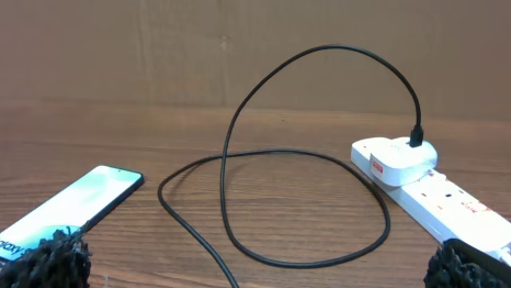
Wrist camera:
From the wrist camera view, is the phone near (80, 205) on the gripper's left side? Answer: yes
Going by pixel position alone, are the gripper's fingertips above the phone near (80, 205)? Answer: no
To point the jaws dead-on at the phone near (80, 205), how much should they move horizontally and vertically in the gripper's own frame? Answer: 20.6 centimetres left, 16.9 centimetres down
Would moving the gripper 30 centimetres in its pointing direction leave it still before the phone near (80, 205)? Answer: no
